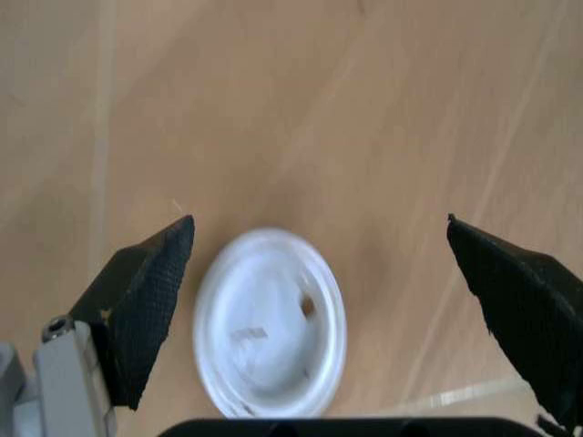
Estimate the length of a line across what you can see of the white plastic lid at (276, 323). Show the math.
True size ≈ 10.5 cm
Endpoints: (193, 323), (345, 323)
Apparent size = 345 - 193 = 152 px
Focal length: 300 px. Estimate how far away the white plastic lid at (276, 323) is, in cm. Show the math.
Depth = focal length * true size / apparent size = 300 * 10.5 / 152 = 20.7 cm
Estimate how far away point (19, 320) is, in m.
0.198
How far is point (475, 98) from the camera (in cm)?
26.5
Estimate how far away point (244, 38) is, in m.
0.267
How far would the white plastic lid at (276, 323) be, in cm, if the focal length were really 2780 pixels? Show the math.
Depth = focal length * true size / apparent size = 2780 * 10.5 / 152 = 192.0 cm
